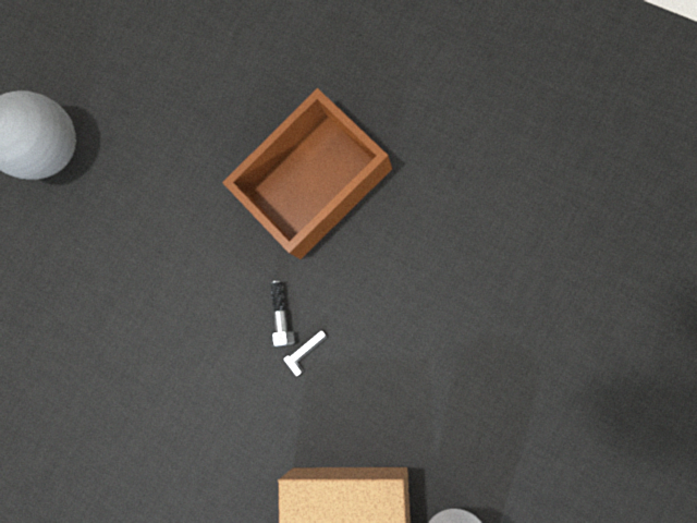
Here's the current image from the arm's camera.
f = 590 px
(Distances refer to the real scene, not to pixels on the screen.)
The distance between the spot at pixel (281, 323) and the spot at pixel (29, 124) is 24.3 cm.
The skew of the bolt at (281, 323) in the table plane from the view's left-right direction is 82 deg.
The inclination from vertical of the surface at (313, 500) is 90 deg.
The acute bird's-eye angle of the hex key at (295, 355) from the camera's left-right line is 39 deg.
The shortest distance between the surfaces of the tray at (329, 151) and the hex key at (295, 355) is 5.7 cm.
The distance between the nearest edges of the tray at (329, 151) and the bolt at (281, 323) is 2.2 cm.
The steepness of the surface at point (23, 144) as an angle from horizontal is 43 deg.
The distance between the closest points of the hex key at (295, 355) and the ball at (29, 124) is 24.1 cm.
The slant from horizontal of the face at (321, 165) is 0 deg.
